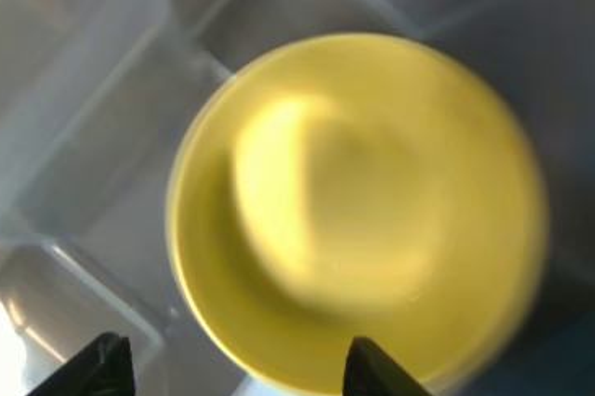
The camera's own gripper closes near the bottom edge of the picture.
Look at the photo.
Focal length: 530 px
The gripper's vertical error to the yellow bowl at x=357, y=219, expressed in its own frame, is 3 cm down.
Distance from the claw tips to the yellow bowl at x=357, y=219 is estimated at 14 cm.
